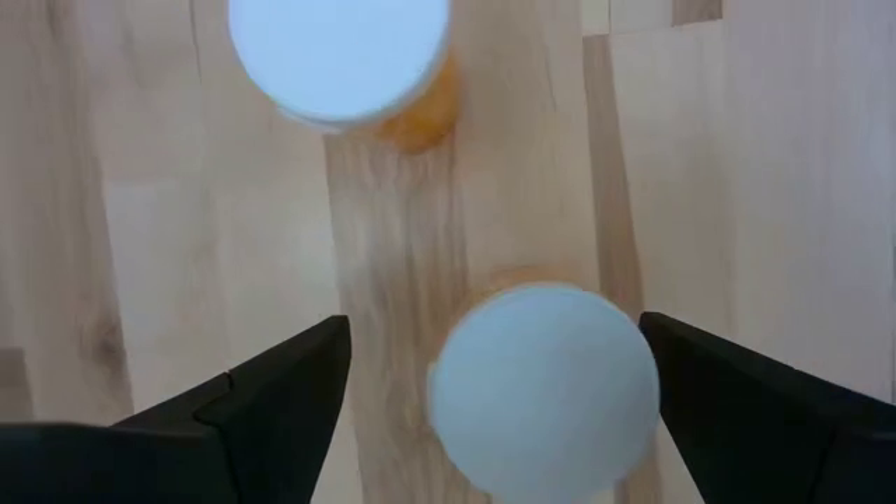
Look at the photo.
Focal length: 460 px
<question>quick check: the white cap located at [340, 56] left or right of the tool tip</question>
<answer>Left, no doubt.</answer>
